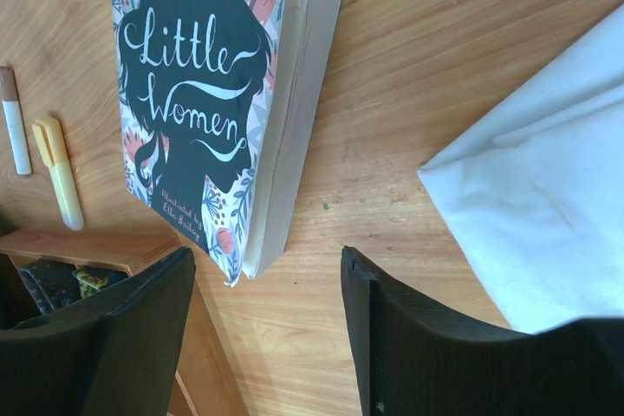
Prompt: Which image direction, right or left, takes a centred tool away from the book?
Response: Right.

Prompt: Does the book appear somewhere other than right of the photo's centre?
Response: Yes.

